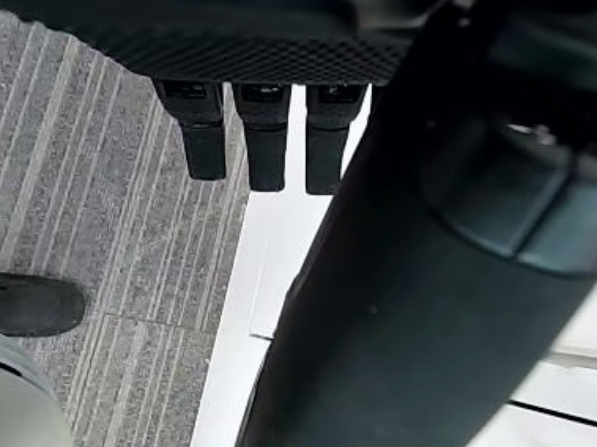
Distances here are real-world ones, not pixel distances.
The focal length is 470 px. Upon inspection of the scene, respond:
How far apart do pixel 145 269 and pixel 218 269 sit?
10.0 centimetres

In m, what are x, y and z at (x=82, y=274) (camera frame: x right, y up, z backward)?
(-0.263, -0.062, -0.572)

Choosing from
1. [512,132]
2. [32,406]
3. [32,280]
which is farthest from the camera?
[32,280]

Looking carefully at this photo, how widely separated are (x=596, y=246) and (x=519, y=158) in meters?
0.012

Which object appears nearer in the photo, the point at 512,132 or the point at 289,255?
the point at 512,132

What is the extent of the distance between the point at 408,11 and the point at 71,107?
2.004 feet

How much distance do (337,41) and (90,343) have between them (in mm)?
590

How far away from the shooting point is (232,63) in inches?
3.27

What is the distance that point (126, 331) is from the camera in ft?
1.955

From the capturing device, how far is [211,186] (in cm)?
66.4

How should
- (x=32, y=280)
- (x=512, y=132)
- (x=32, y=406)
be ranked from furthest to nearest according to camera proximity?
(x=32, y=280)
(x=32, y=406)
(x=512, y=132)

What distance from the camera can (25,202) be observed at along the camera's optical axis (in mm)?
545

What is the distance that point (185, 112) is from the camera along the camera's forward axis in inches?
5.17

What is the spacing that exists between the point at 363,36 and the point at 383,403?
0.160ft

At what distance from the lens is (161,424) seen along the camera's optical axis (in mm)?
612

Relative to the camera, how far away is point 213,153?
6.45 inches

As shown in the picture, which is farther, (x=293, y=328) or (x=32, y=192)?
(x=32, y=192)

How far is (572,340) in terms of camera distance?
25.9cm

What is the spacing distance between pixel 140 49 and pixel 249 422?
6.1cm

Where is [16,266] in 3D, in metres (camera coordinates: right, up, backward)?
(-0.323, -0.049, -0.537)

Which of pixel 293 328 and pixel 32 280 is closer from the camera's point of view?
pixel 293 328

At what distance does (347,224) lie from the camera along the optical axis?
51 millimetres

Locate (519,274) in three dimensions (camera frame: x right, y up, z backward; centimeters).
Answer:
(2.1, -0.5, -4.5)
